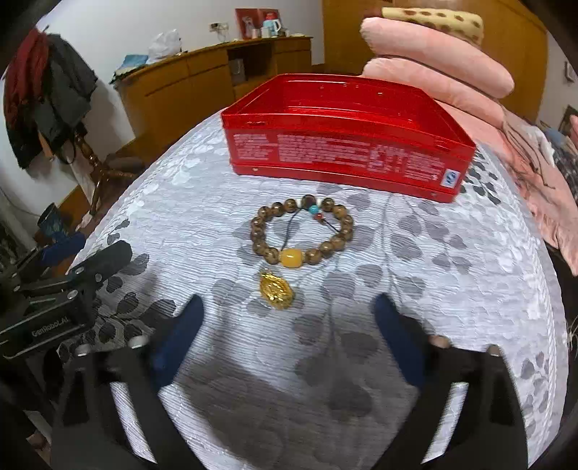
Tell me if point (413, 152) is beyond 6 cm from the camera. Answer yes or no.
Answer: yes
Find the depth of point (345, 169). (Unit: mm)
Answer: 189 mm or so.
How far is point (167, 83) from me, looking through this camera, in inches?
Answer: 39.9 in, roughly.
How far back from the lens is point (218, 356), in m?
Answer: 0.114 m, roughly.
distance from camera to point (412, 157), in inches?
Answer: Maybe 6.3 in.
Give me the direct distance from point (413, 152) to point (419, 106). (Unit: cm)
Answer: About 21.8 cm, straight-line.
